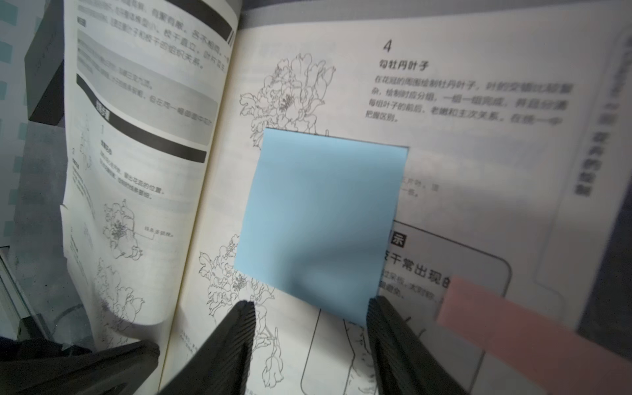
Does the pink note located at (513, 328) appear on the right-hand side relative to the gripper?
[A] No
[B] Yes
B
